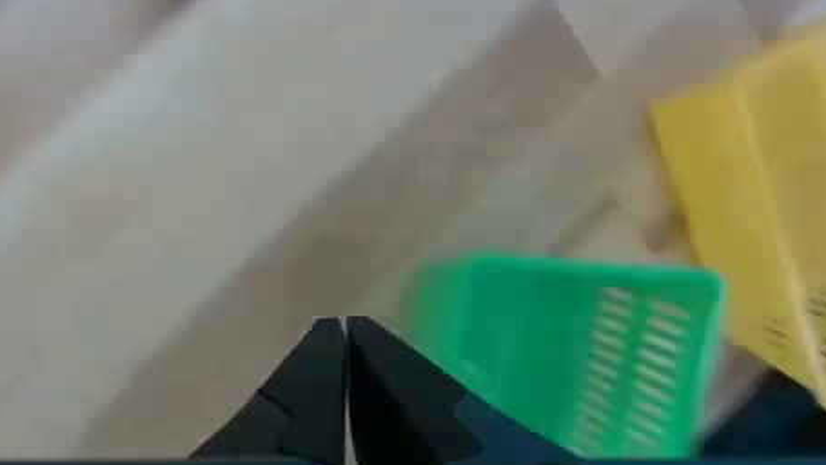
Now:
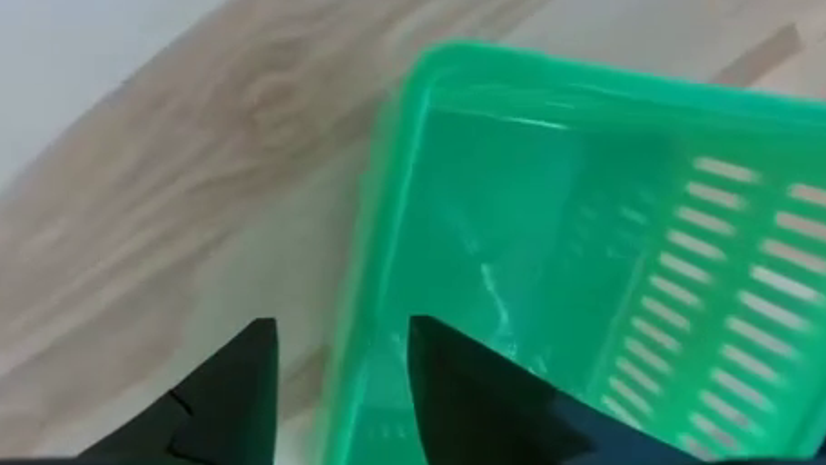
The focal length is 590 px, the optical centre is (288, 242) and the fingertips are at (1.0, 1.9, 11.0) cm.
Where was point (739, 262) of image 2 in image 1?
[633, 346]
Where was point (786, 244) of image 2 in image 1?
[654, 335]
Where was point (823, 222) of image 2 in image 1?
[669, 322]
